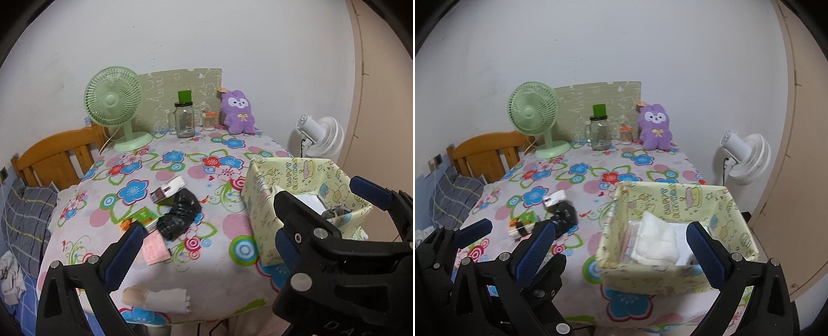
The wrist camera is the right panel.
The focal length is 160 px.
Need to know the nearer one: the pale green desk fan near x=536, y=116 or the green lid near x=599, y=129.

pale green desk fan

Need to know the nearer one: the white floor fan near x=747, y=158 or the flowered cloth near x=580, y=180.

flowered cloth

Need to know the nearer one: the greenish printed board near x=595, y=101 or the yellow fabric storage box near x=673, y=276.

yellow fabric storage box

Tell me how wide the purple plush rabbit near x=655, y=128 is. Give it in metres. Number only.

0.125

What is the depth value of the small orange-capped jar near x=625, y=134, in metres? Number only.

0.663

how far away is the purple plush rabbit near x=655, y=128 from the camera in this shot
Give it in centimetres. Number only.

60.6

